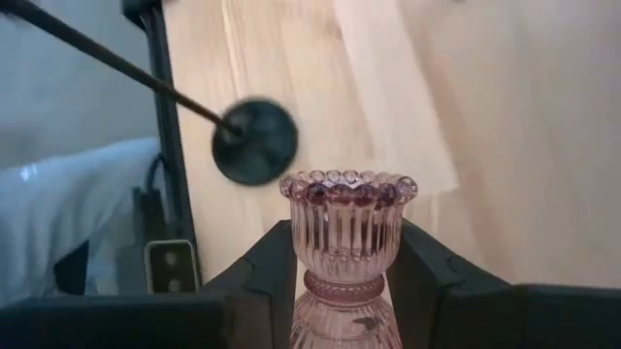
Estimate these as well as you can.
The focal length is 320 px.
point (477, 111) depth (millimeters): 196
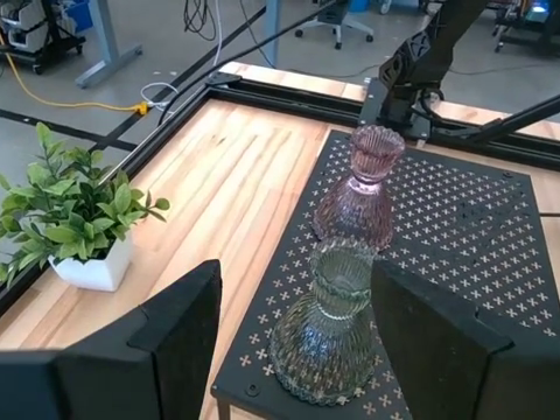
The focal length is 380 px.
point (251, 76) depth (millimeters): 859
